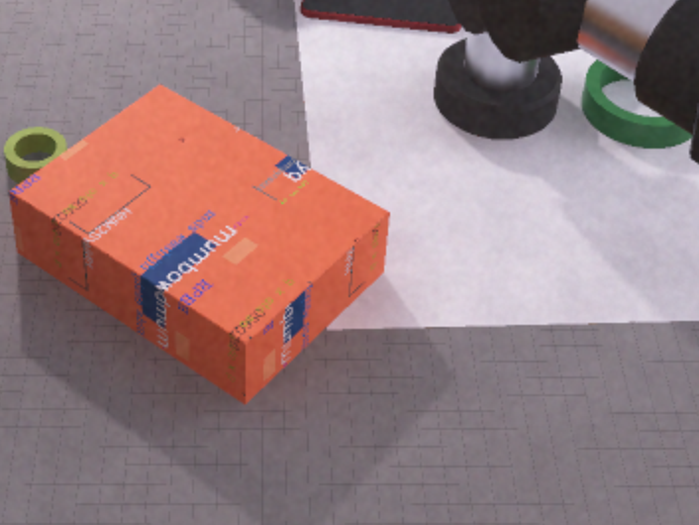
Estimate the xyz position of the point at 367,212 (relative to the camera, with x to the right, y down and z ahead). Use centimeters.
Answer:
(1.2, -3.4, 100.0)

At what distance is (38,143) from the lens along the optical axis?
3.637 feet

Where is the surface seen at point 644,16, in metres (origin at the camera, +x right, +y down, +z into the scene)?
(0.154, -0.128, 0.758)

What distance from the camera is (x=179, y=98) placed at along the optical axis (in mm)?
1073

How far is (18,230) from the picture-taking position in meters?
1.018

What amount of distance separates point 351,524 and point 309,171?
257 millimetres

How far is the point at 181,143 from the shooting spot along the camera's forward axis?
1.038 m

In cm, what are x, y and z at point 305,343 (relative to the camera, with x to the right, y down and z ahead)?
(-3.0, 5.5, 99.1)

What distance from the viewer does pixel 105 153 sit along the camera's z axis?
102.7 centimetres

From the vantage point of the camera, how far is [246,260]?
96.2cm

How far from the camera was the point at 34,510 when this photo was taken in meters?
0.893

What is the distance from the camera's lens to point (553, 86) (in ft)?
3.771

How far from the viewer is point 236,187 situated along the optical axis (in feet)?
3.314
